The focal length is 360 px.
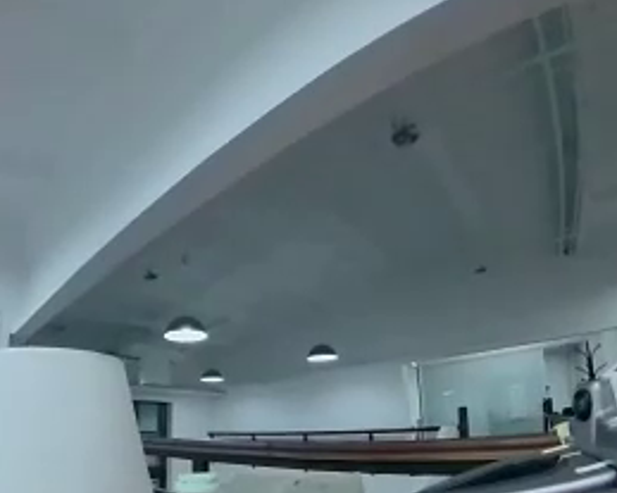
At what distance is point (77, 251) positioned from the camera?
2.35m

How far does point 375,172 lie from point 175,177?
1.92m

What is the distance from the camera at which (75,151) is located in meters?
2.99

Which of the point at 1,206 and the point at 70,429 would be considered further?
the point at 1,206

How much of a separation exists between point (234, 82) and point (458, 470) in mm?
1722

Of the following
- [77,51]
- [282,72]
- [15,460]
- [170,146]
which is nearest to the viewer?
[15,460]

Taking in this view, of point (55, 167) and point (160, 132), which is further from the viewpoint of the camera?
point (55, 167)

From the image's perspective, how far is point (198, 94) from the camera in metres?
1.93

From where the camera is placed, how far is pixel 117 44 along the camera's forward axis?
2.34 meters

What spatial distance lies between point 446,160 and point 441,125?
0.39 m

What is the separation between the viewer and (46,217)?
342.1 centimetres

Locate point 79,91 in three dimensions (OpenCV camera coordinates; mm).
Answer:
(-1685, -1370, 2547)

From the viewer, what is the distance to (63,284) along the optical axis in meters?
2.36

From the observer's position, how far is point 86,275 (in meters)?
2.27

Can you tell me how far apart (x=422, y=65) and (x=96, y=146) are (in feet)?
9.15

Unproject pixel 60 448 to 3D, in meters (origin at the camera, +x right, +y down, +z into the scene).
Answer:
(-0.183, 0.149, 0.197)

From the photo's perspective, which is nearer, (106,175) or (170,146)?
(170,146)

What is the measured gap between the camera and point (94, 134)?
2894 millimetres

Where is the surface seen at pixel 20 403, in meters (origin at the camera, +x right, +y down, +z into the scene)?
(-0.224, 0.116, 0.202)

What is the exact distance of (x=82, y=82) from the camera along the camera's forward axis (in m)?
2.49

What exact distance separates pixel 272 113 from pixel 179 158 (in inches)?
23.43

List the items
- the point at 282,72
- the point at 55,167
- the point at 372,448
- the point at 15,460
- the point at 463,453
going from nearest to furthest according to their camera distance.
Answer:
the point at 15,460, the point at 463,453, the point at 372,448, the point at 282,72, the point at 55,167

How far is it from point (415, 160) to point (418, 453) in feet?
8.82
